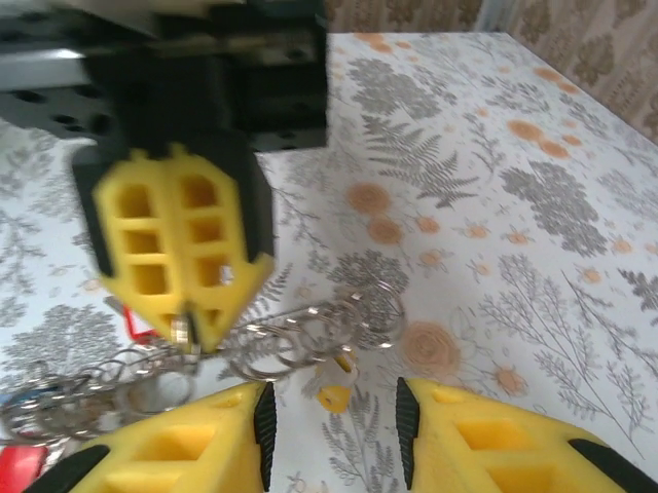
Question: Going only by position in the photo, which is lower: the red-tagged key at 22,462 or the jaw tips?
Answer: the red-tagged key at 22,462

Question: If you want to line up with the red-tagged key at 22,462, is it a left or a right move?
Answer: left

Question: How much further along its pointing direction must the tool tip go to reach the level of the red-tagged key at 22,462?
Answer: ~2.5 inches

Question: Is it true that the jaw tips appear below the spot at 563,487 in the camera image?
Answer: no

